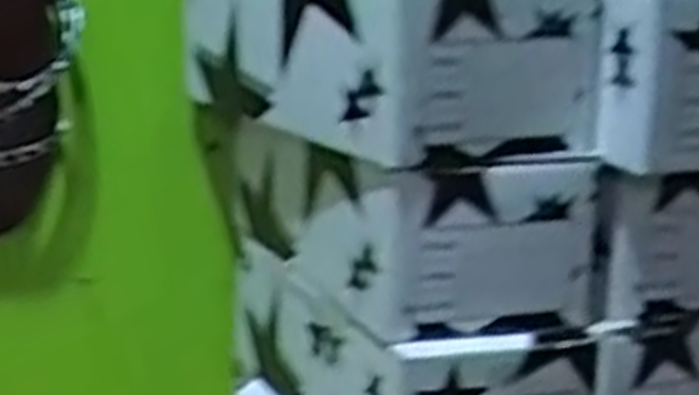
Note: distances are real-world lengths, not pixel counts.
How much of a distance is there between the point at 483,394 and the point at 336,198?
136 millimetres

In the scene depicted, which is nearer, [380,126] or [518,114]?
[380,126]

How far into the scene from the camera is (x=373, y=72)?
0.623m

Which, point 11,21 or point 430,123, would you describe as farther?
point 11,21

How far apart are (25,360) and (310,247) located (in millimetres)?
257

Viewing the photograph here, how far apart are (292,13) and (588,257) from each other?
208 mm

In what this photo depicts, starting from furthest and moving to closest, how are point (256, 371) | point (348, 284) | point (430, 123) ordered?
point (256, 371) → point (348, 284) → point (430, 123)

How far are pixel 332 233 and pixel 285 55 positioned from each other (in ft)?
0.336

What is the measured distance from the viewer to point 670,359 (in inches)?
28.05

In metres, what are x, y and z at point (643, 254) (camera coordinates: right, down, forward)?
(0.163, 0.032, 0.704)

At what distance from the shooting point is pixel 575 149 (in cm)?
69.4

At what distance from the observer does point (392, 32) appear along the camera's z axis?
2.001 feet

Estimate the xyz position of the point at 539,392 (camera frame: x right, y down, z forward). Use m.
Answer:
(0.101, 0.104, 0.673)

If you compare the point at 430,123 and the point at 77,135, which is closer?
the point at 430,123

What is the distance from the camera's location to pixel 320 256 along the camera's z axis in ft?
2.350

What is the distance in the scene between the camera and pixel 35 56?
0.787 metres

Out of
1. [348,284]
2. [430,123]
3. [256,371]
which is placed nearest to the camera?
[430,123]

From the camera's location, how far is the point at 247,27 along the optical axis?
29.27 inches

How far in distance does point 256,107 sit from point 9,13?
17.2cm

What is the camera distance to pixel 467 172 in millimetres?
639

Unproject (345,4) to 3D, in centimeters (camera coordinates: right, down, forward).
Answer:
(-0.2, -9.7, 63.8)

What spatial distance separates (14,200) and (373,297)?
0.939 ft

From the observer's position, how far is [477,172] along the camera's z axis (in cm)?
64.0
